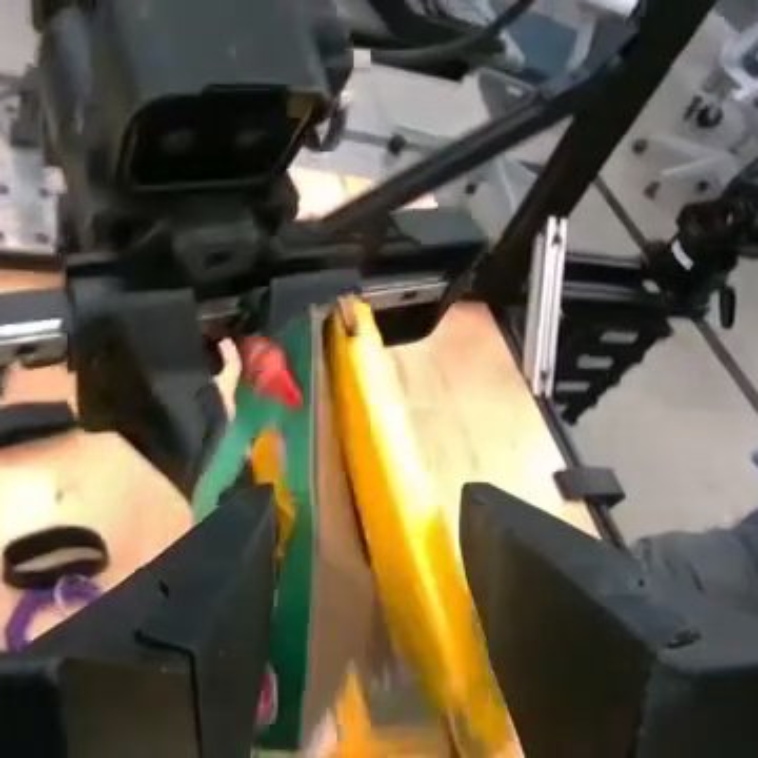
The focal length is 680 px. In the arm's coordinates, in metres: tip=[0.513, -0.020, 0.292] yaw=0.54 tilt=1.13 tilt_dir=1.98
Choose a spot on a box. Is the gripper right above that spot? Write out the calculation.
Box: pixel (367, 464)
Spot straight below the gripper: (371, 504)
Gap right in the image: about -0.002 m
Gap up in the image: about 0.005 m
Image right, in the arm's axes = (cos(yaw), sin(yaw)) = (cos(0.54), sin(0.54)) = (0.858, 0.514)
Image up, in the arm's axes = (-sin(yaw), cos(yaw)) = (-0.514, 0.858)
Move = gap right * image right + gap up * image up = -0.002 * (0.858, 0.514) + 0.005 * (-0.514, 0.858) = (-0.004, 0.003) m
Target = tip + move = (0.513, -0.020) + (-0.004, 0.003) = (0.509, -0.017) m
Length of the move = sqrt((-0.004)^2 + 0.003^2) = 0.005 m
Lined up (within 0.02 m)? 0.005 < 0.02, so yes
